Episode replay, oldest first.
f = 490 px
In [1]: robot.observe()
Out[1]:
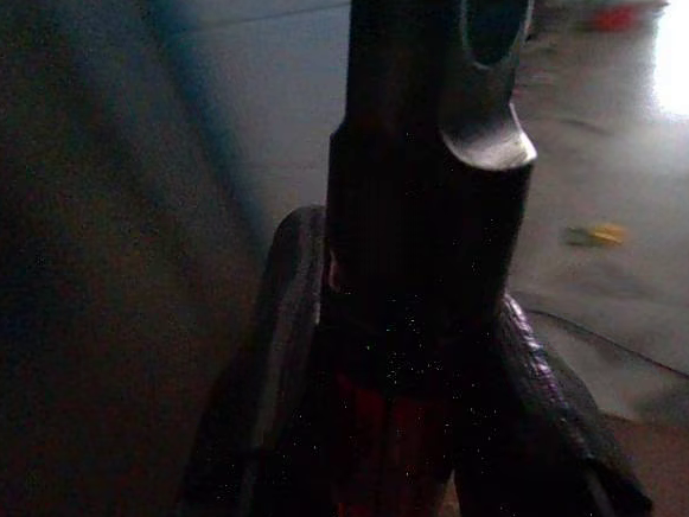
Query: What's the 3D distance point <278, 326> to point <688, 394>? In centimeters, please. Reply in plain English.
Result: It comes to 101.1 cm.
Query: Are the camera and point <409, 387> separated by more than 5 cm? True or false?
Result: True
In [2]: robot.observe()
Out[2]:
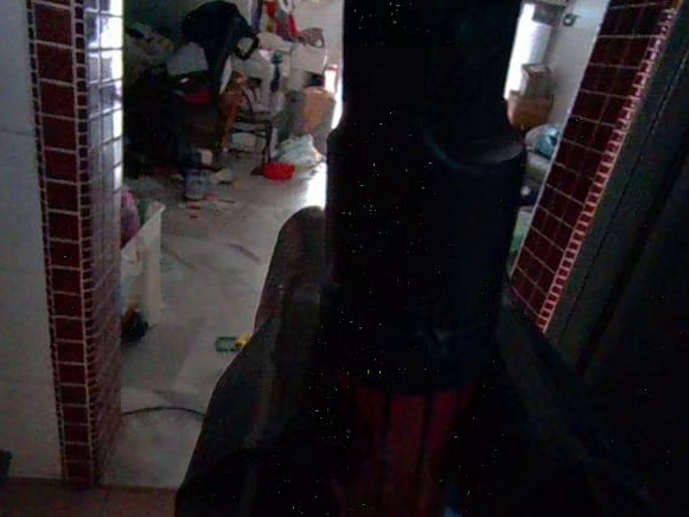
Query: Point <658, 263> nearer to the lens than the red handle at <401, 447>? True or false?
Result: False
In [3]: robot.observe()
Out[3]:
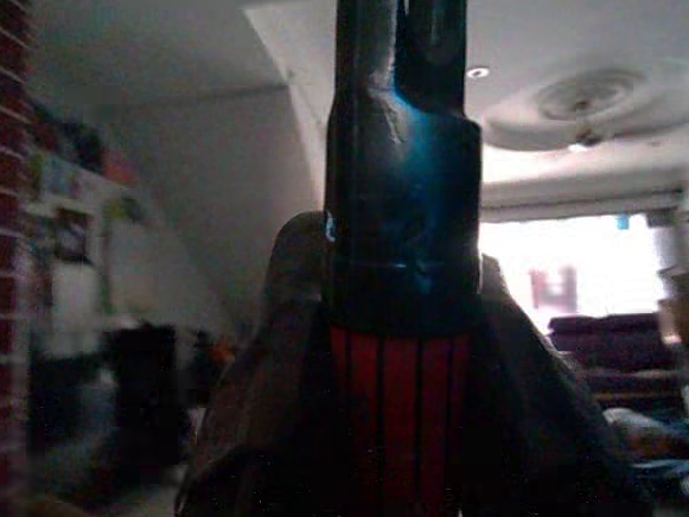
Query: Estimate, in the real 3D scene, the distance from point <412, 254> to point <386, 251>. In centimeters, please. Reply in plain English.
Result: About 0.3 cm apart.
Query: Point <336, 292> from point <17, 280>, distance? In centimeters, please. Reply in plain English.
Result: That's roughly 61.4 cm.
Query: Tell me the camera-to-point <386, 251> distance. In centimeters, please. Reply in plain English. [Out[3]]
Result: 6.2 cm or so.
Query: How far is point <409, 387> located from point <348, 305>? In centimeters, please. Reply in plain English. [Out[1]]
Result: That's roughly 1.4 cm.
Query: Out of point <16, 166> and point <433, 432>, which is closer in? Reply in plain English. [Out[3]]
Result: Should be point <433, 432>.
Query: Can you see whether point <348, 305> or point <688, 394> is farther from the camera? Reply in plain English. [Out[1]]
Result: Point <688, 394> is more distant.
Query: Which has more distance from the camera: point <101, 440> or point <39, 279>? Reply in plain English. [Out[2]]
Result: It would be point <101, 440>.
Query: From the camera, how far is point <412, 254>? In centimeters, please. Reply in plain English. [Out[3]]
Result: Roughly 6.2 cm.
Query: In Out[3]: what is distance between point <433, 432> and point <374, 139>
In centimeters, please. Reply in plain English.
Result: roughly 4.0 cm
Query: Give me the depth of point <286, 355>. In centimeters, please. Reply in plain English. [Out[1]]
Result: It's roughly 6.2 cm from the lens.
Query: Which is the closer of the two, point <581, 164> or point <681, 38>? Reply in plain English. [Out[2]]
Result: It's point <681, 38>.
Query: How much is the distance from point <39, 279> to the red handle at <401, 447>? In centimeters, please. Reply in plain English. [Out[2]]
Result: That's roughly 91.3 cm.
